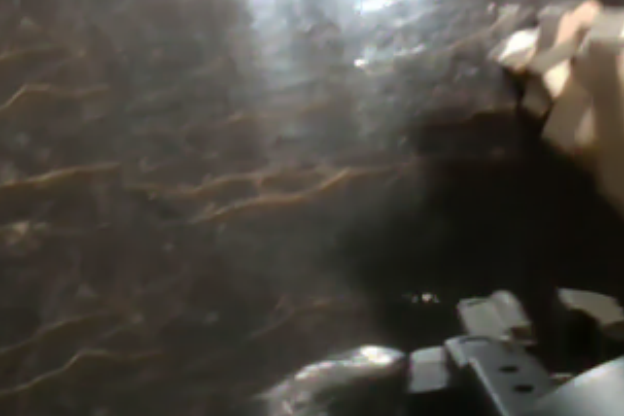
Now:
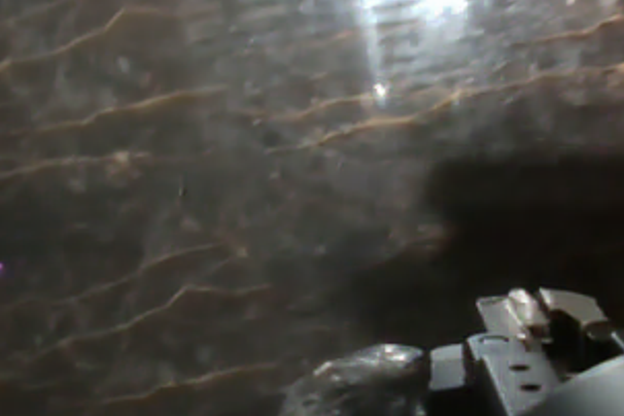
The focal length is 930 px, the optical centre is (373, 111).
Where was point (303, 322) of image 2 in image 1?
[195, 384]
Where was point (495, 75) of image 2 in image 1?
[378, 157]
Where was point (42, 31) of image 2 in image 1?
out of view
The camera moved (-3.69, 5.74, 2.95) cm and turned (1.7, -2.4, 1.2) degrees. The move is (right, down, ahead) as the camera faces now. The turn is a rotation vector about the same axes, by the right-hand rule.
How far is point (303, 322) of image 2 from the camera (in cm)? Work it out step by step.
In image 1: (195, 384)
Lens distortion: small
With the camera's turn undone = (195, 384) rotated by (-1.7, 2.4, -1.2) degrees = (240, 415)
Parallax in y = 415 - 322 = 93 px
Pixels from centre = 415 - 111 = 304 px
Depth = (focal length × move down - pixels from centre × move ahead) / parallax = (930 × 5.74 - 304 × 2.95) / 93 = (5338.2 - 896.8) / 93 = 4441.4 / 93 = 47.8 cm
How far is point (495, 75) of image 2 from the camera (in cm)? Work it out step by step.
In image 1: (378, 157)
Lens distortion: small
With the camera's turn undone = (378, 157) rotated by (-1.7, 2.4, -1.2) degrees = (418, 184)
Parallax in y = 184 - 75 = 109 px
Pixels from centre = 184 - 111 = 73 px
Depth = (focal length × move down - pixels from centre × move ahead) / parallax = (930 × 5.74 - 73 × 2.95) / 109 = (5338.2 - 215.35) / 109 = 5122.85 / 109 = 47.0 cm
